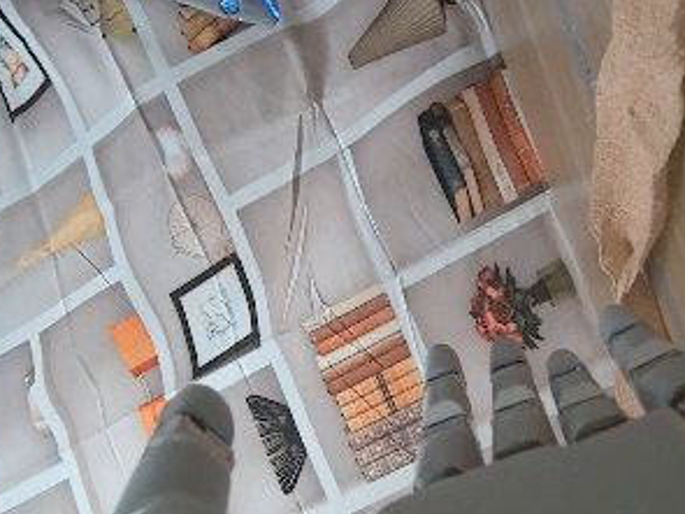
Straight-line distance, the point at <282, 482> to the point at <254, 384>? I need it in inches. 4.3
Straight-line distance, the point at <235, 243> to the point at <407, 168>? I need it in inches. 8.8
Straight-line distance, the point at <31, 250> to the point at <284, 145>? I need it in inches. 14.1
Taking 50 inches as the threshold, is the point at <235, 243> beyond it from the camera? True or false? false
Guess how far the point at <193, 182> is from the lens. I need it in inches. 26.3
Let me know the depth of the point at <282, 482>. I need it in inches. 23.6
